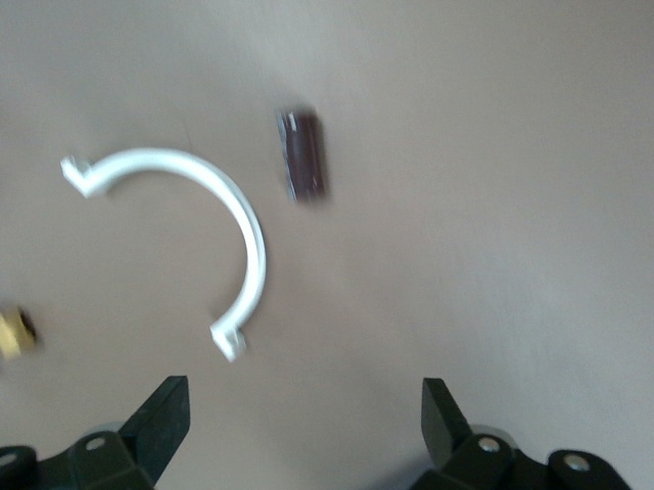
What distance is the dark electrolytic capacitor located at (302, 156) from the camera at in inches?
11.0 inches

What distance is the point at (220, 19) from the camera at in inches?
11.4 inches

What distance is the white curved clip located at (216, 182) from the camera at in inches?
11.6 inches

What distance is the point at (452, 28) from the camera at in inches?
11.0 inches

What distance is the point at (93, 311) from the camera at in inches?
14.0 inches

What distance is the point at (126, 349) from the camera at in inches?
14.3 inches

